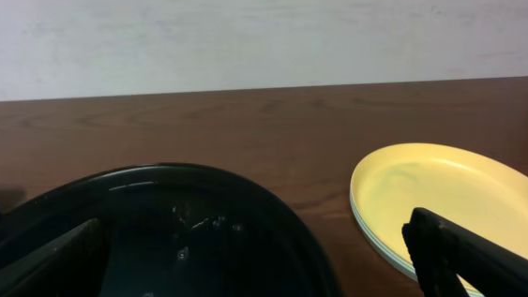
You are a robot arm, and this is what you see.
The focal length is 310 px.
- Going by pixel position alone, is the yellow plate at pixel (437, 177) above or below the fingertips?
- The yellow plate at pixel (437, 177) appears above the fingertips in the 2D image.
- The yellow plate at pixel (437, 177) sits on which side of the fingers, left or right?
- Easy: right.
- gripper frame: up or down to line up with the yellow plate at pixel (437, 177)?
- The gripper should go down.
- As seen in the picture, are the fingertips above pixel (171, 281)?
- Yes.
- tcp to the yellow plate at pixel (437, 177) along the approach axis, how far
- Estimated 223 mm.
